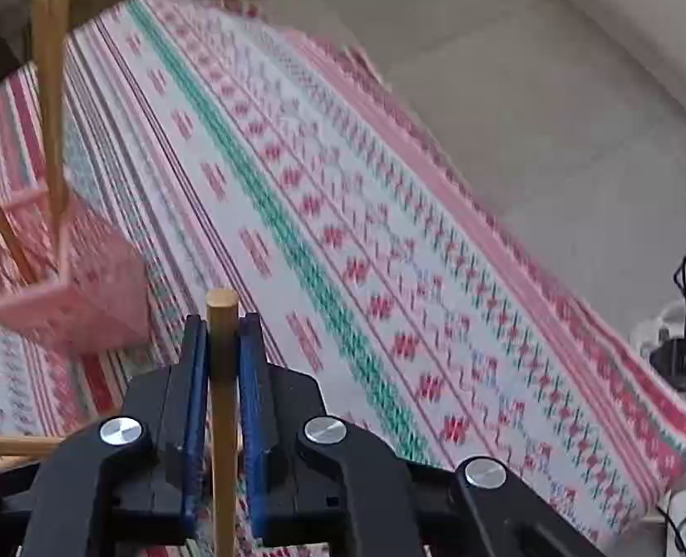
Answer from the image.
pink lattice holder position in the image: (x=65, y=273)
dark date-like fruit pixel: Dark date-like fruit not found
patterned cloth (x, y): (x=315, y=189)
